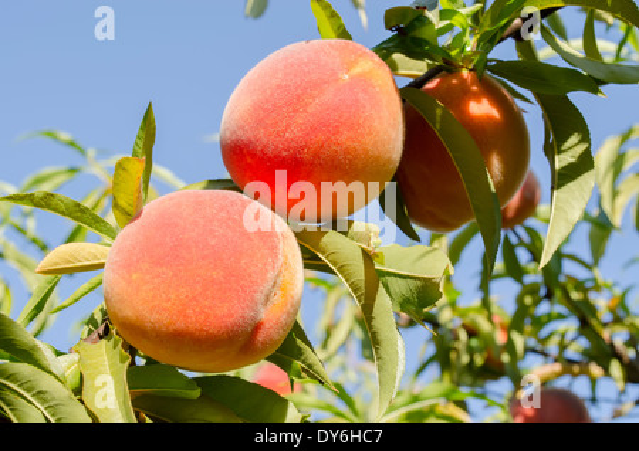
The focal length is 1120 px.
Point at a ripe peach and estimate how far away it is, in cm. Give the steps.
Pixel: (205, 281)
Edge pixels: (104, 281), (303, 280)
Apparent span = √((303 - 104)² + (281 - 280)²) = 199 px
Physical span ≈ 7.0 cm
Depth = focal length · physical span / apparent span = 1120 · 7.0 / 199 = 39.4 cm
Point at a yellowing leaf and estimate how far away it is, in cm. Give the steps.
Pixel: (74, 258)
Edge pixels: (37, 267), (108, 251)
Apparent span = √((108 - 37)² + (267 - 251)²) = 73 px
Physical span ≈ 2.7 cm
Depth = focal length · physical span / apparent span = 1120 · 2.7 / 73 = 41.4 cm
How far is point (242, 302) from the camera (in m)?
0.392
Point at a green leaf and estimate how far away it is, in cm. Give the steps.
Pixel: (368, 304)
Edge pixels: (330, 230), (396, 390)
Apparent span = √((396 - 330)² + (390 - 230)²) = 173 px
Physical span ≈ 6.6 cm
Depth = focal length · physical span / apparent span = 1120 · 6.6 / 173 = 42.7 cm
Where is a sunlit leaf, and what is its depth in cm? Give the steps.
Pixel: (565, 168)
Edge pixels: (544, 265), (565, 97)
Apparent span = √((565 - 544)² + (265 - 97)²) = 169 px
Physical span ≈ 7.3 cm
Depth = focal length · physical span / apparent span = 1120 · 7.3 / 169 = 48.4 cm
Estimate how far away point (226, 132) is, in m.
0.444
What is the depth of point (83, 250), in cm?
42.2
